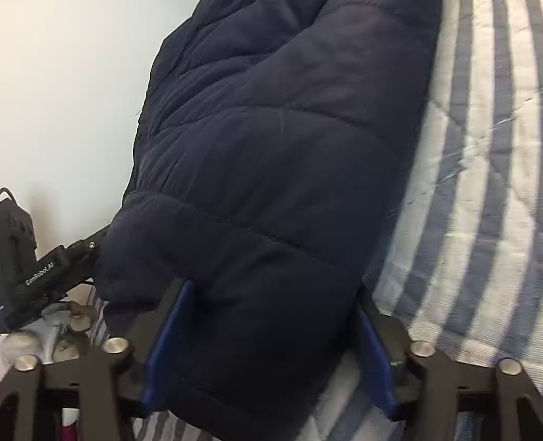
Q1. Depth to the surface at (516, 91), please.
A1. 91 mm

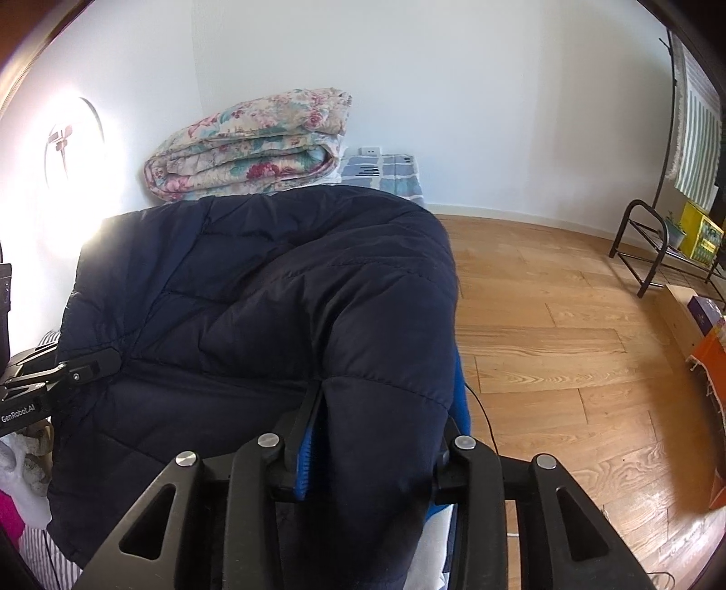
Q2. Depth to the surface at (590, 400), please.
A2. 537 mm

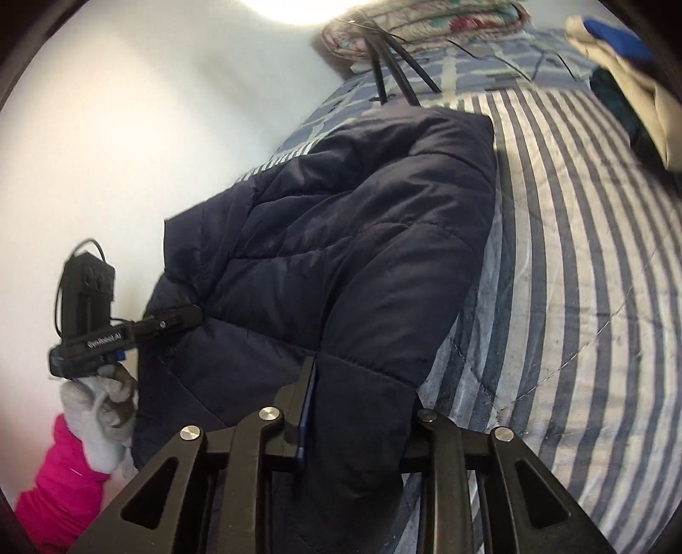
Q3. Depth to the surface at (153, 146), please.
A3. 328 mm

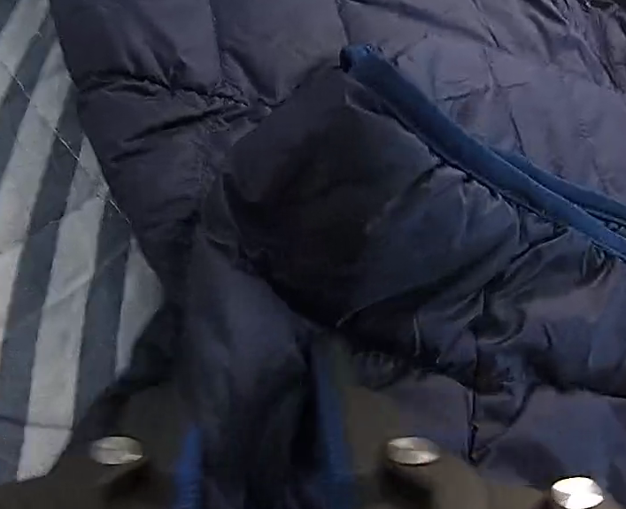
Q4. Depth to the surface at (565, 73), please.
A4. 238 mm

